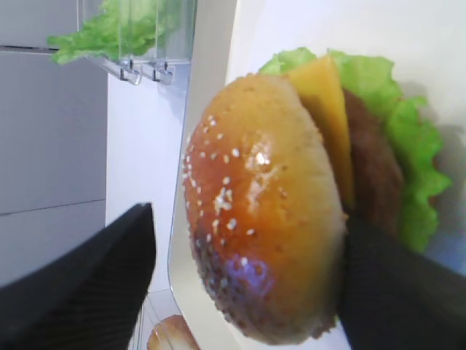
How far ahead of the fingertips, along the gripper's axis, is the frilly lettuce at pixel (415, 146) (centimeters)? 1.2 cm
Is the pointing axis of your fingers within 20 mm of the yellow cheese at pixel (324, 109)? no
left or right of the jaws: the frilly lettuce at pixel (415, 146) right
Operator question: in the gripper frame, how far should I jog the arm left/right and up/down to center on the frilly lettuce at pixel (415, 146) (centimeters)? right 6.1 cm, up 2.9 cm
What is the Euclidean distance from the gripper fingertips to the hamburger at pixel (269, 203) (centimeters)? 3.6 cm
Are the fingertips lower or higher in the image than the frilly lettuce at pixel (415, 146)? lower
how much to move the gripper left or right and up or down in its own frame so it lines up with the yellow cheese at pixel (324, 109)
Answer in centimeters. right 2.7 cm, up 4.4 cm
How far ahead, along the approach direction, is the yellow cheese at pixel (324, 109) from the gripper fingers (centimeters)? 0.6 cm
